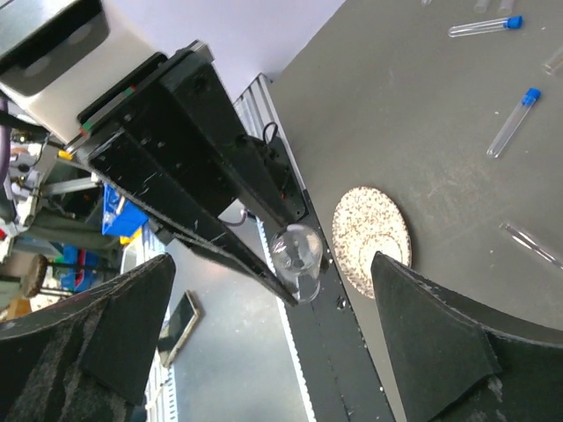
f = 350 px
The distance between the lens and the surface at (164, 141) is 16.7 cm.
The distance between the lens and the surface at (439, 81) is 47.7 cm.
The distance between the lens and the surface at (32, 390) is 6.3 cm.
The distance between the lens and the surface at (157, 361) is 80.2 cm.
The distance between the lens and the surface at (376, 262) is 14.1 cm.
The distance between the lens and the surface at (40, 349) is 6.4 cm.
